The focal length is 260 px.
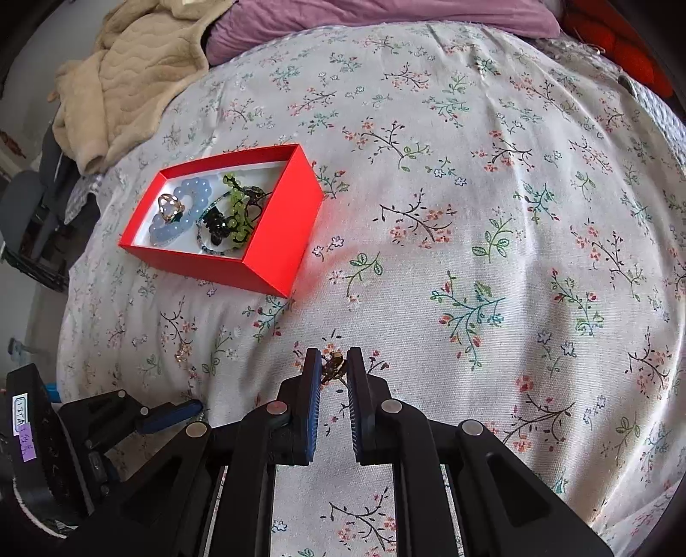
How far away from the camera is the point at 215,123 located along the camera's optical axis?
30.6 centimetres

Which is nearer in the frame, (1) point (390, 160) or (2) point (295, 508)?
(2) point (295, 508)

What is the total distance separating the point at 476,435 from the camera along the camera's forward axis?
0.062m

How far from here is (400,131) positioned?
0.663ft

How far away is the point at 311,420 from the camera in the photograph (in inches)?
3.01

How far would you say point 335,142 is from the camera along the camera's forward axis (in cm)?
22.2

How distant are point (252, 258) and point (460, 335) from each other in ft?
0.409

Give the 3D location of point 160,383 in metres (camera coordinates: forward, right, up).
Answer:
(0.191, -0.159, -0.085)

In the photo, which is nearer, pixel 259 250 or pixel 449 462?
pixel 449 462

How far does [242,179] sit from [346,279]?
0.120 m

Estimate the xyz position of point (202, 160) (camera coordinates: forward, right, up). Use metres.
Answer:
(0.195, -0.120, 0.116)

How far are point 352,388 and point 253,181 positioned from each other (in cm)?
16.8

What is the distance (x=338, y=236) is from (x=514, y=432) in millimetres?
173

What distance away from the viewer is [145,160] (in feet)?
1.237

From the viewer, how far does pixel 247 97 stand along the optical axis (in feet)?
0.936

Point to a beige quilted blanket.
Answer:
(124,86)

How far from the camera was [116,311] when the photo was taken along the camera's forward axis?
238mm

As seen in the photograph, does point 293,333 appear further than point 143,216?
No
